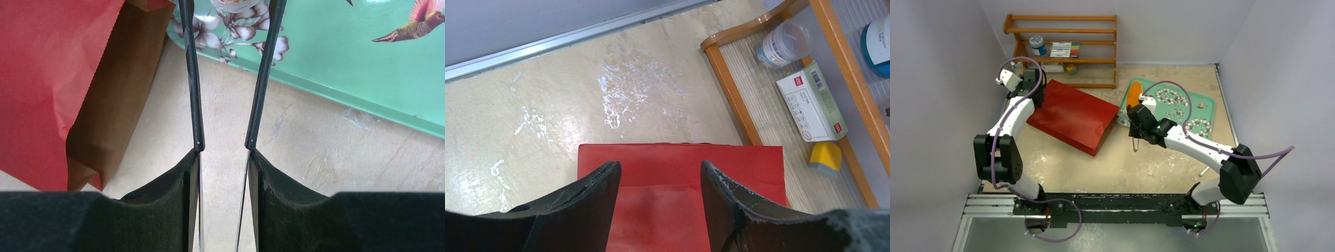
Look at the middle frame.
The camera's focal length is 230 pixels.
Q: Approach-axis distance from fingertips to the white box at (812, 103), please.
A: Something like 162 millimeters.
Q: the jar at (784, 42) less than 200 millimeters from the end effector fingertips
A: nope
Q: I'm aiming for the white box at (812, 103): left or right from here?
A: Easy: right.
